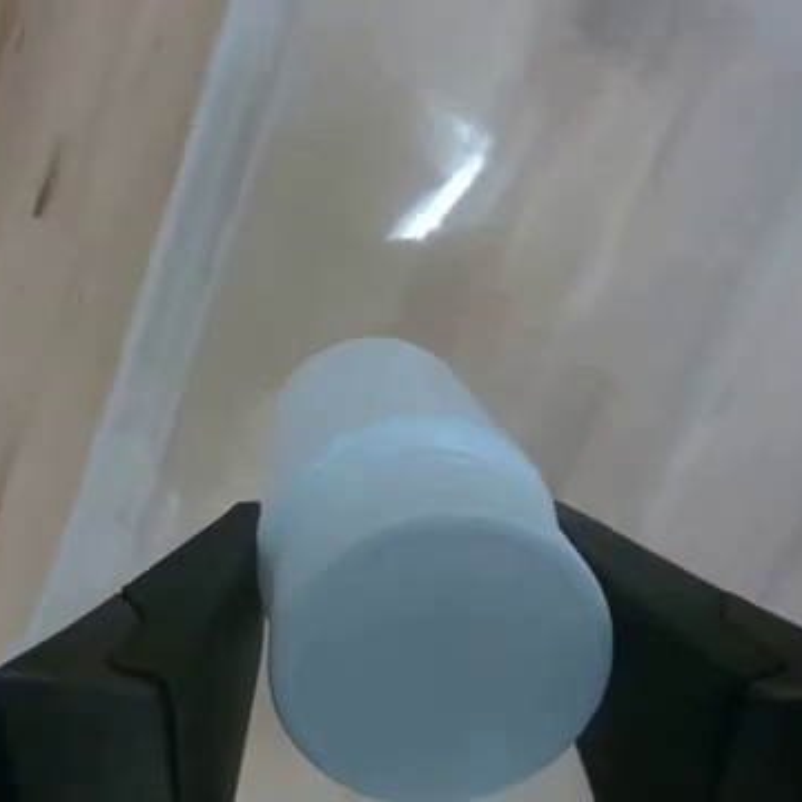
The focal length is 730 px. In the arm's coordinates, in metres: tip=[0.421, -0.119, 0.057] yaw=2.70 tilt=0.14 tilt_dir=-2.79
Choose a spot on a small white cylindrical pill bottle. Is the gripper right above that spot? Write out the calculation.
Small white cylindrical pill bottle: pixel (417, 589)
Where the gripper would land: (399, 528)
Offset right in the picture ≈ -0.006 m (measured parallel to the ground, though from here the point appears right of the landing spot)
Offset up in the picture ≈ 0.010 m (measured parallel to the ground, though from here the point appears below the landing spot)
Picture right, in the arm's axes = (cos(yaw), sin(yaw)) = (cos(2.70), sin(2.70)) = (-0.904, 0.427)
Picture up, in the arm's axes = (-sin(yaw), cos(yaw)) = (-0.427, -0.904)
Move = offset right · picture right + offset up · picture up = -0.006 · (-0.904, 0.427) + 0.010 · (-0.427, -0.904) = (0.001, -0.012) m
Goal = tip + move = (0.421, -0.119) + (0.001, -0.012) = (0.422, -0.131) m
Length of the move = √(0.001² + (-0.012)²) = 0.012 m
Lined up (within 0.02 m)? 0.012 < 0.02, so yes
